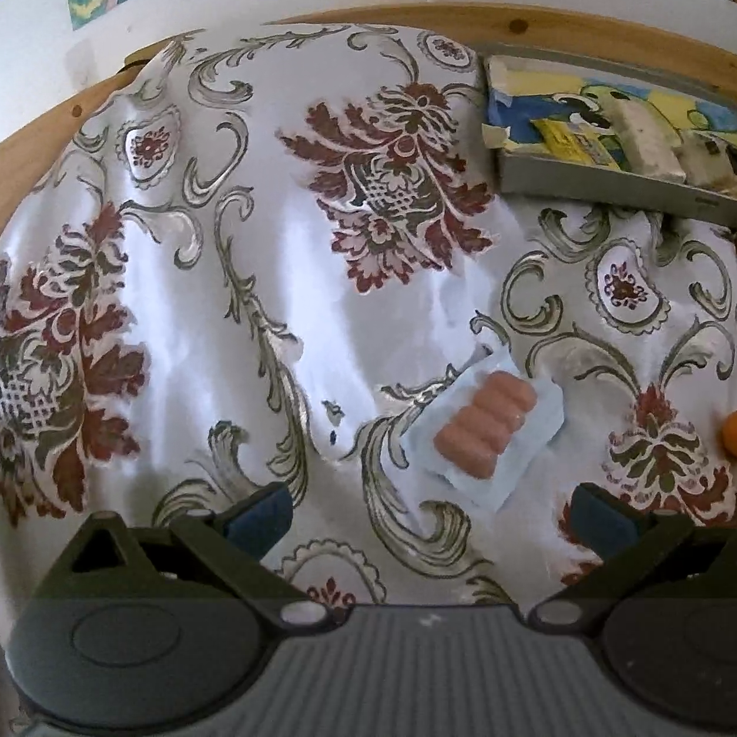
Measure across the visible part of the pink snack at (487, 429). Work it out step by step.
Real span ~ 3.2 cm
Edge pixels: (459, 410), (508, 443)
Span in pixels = sqrt((508 - 459)**2 + (443 - 410)**2) = 59 px
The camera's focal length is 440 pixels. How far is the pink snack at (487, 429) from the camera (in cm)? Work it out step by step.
Distance from the camera = focal length * real span / span in pixels = 440 * 3.2 / 59 = 23.9 cm
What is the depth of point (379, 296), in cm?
25.0
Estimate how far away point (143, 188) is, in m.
0.22
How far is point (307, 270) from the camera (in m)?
0.23
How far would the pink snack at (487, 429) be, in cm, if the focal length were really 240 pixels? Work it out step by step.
Distance from the camera = focal length * real span / span in pixels = 240 * 3.2 / 59 = 13.0 cm
